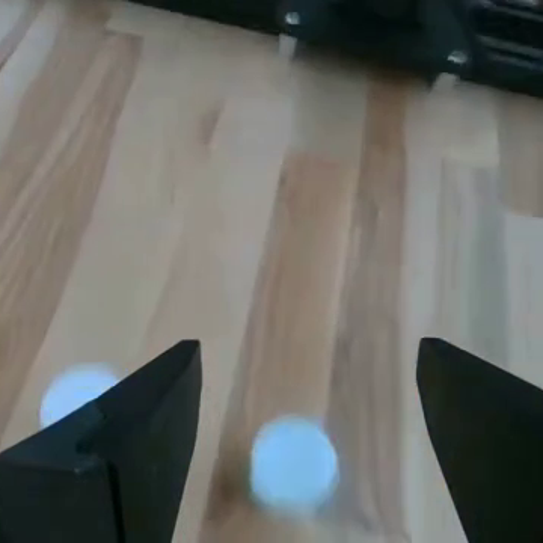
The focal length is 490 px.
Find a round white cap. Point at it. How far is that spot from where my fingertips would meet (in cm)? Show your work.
Where the fingertips would meet: at (292, 357), depth ≈ 10.9 cm
Round white cap: at (294, 472), depth ≈ 14.7 cm
Ahead = object depth − fingertip depth = 14.7 − 10.9 = 3.8 cm
Right of the fingertips ≈ 0.4 cm
Down from the fingertips ≈ 4.1 cm
Straight-line distance = √(ahead² + right² + down²) = √(3.8² + 0.4² + 4.1²) = 5.6 cm
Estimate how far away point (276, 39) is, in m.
0.331
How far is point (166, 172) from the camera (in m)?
0.269
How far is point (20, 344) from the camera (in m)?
0.216
